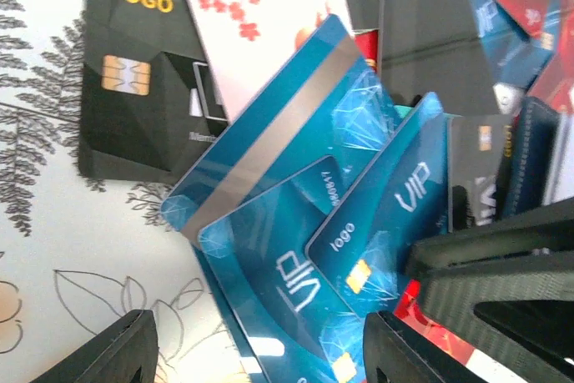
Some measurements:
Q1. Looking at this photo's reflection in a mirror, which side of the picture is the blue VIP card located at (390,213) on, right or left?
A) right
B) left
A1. B) left

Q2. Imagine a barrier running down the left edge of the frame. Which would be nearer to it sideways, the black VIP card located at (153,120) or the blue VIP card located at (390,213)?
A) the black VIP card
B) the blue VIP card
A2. A) the black VIP card

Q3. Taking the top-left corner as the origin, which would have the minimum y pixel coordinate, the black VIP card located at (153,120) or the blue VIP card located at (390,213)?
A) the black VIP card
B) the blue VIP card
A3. A) the black VIP card

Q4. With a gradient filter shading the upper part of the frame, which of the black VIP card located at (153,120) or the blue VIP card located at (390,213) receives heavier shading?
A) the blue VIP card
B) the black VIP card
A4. B) the black VIP card

